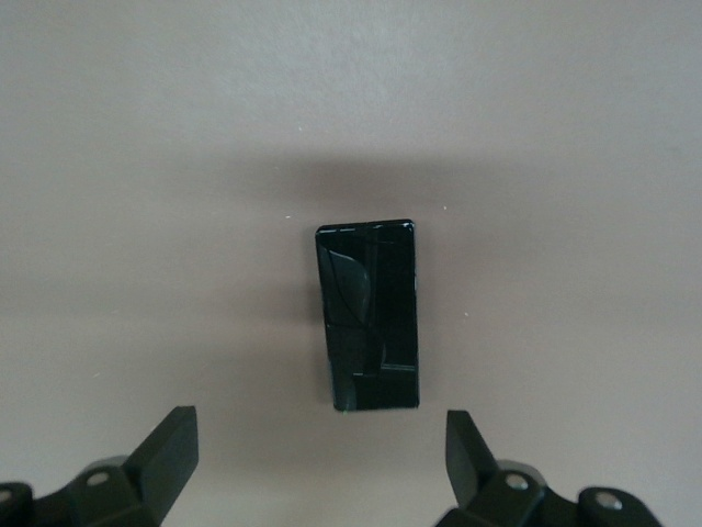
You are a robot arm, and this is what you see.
Guess how far the spot at (x=280, y=436) is from the lens. A rough figure will do. Reply in plain English.
From the lens, the spot at (x=280, y=436) is about 37 cm away.
Distance of the spot at (x=564, y=501) from the lens? A rough figure will do. Reply in plain English.
Seen from the camera, the spot at (x=564, y=501) lies at a depth of 10 cm.
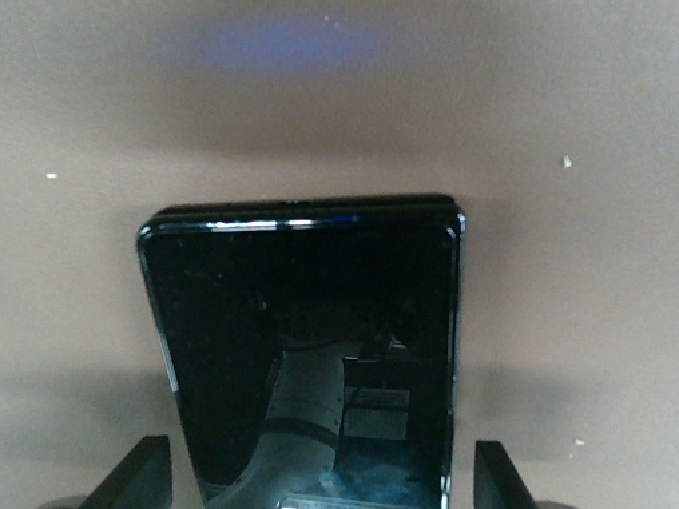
Guess how far the spot at (x=124, y=426) is from the lens. A rough figure will do. Reply in plain English.
From the lens, the spot at (x=124, y=426) is about 15 cm away.
Distance of the spot at (x=447, y=309) from the lens? A rough figure will do. Reply in plain English.
Seen from the camera, the spot at (x=447, y=309) lies at a depth of 12 cm.
